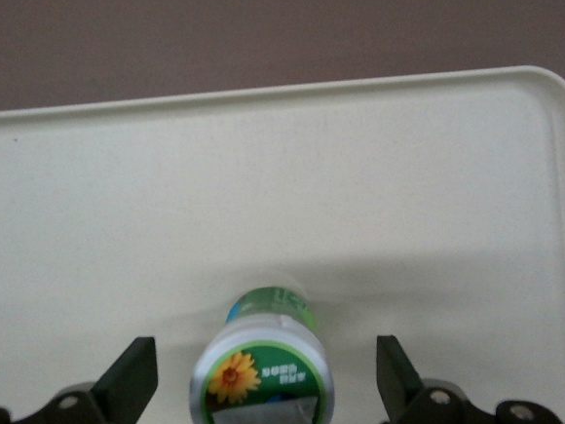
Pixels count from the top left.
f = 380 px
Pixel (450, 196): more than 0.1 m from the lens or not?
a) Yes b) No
a) Yes
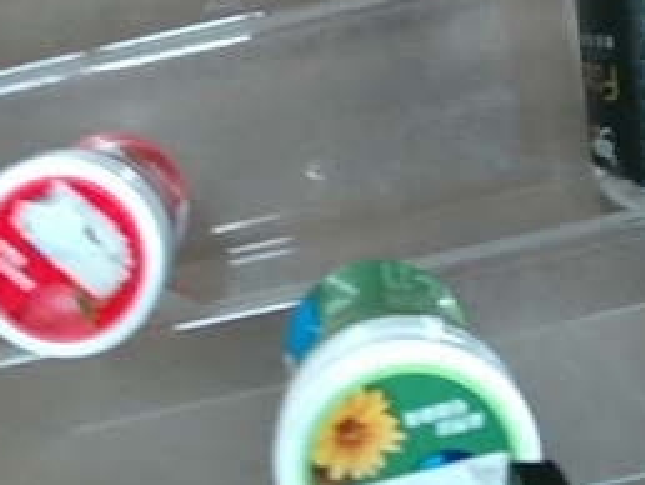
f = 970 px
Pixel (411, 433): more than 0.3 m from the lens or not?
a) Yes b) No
b) No
